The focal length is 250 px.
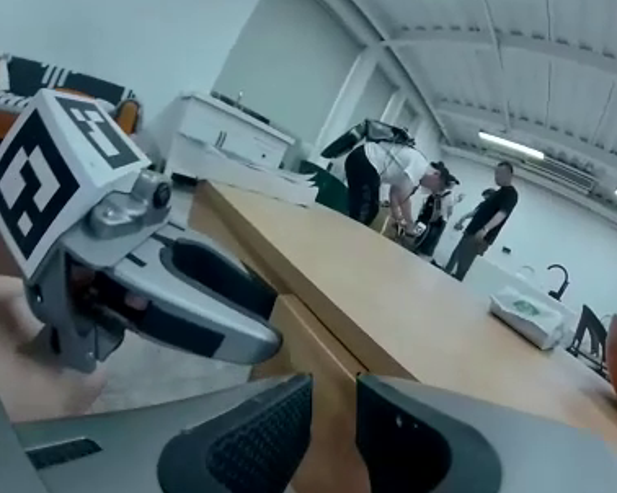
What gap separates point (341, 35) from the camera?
266.1cm

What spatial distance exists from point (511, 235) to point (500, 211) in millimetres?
2395

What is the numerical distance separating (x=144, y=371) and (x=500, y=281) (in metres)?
1.758

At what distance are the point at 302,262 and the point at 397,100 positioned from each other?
4403 millimetres

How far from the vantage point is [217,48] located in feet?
6.070

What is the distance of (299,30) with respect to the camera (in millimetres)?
2335

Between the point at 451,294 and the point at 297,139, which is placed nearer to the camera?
the point at 451,294

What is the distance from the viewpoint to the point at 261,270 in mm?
199

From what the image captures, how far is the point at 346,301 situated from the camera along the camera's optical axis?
0.152 m

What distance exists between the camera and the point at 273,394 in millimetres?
85

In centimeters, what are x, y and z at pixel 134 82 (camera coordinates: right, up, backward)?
(-143.1, 133.7, -159.7)

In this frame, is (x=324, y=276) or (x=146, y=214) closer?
(x=146, y=214)

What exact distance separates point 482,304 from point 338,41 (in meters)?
3.632

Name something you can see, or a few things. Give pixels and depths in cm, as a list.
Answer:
- white cabinet (227, 134): 189.7 cm

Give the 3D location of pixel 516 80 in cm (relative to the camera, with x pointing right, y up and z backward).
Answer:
(257.6, 214.8, -216.4)

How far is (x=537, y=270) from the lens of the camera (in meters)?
3.318

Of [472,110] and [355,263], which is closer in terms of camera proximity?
[355,263]

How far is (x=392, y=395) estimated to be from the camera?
0.238ft
